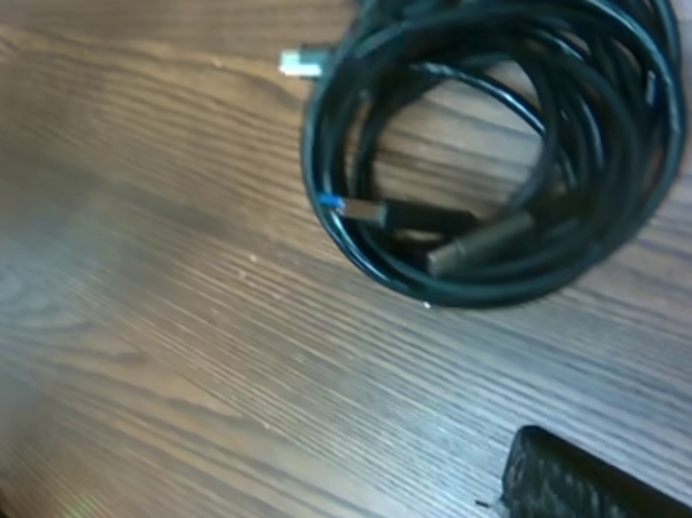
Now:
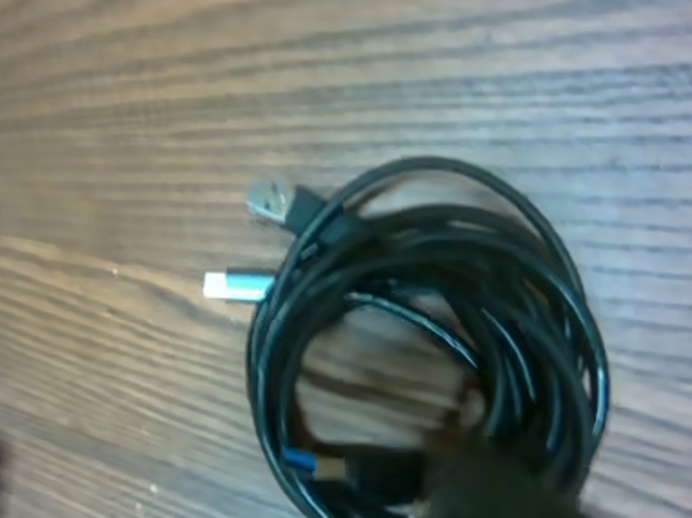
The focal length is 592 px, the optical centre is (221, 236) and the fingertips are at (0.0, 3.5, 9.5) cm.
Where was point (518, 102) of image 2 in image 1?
out of view
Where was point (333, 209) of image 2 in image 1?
out of view
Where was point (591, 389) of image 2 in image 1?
[661, 158]
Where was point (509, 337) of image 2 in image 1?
[583, 102]
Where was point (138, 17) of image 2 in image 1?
out of view
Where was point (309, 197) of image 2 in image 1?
out of view
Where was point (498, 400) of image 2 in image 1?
[550, 158]
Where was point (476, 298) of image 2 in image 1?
[545, 61]
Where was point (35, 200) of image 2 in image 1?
[151, 3]
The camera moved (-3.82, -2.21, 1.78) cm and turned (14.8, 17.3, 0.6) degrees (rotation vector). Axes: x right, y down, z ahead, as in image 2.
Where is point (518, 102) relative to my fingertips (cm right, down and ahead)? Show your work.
In image 1: out of view, so can't triangulate
Depth ≈ 19.4 cm
Right of the camera = (x - centre x) * depth / focal length = (518 - 221) * 19.4 / 592 = 9.7 cm
Down from the camera = (y - centre y) * depth / focal length = (102 - 236) * 19.4 / 592 = -4.4 cm
From the fingertips = (right, down, depth) - fingertips = (9.7, -4.4, 19.4) - (0.0, 3.5, 9.5) = (9.7, -7.9, 9.9) cm
If I closed now, would that point be between the fingertips? no
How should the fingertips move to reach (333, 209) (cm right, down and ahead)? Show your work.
In image 1: out of view, so can't triangulate
Depth ≈ 17.6 cm
Right of the camera = (x - centre x) * depth / focal length = (333 - 221) * 17.6 / 592 = 3.3 cm
Down from the camera = (y - centre y) * depth / focal length = (209 - 236) * 17.6 / 592 = -0.8 cm
From the fingertips = (right, down, depth) - fingertips = (3.3, -0.8, 17.6) - (0.0, 3.5, 9.5) = (3.3, -4.3, 8.1) cm
If I closed now, would that point be between the fingertips? no
